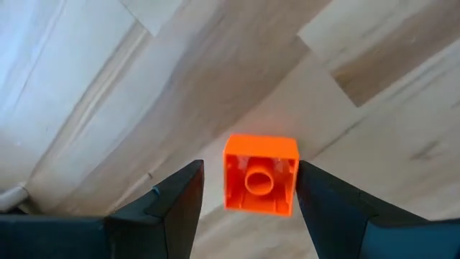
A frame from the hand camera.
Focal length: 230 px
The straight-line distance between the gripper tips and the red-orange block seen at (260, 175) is 0.4 centimetres.
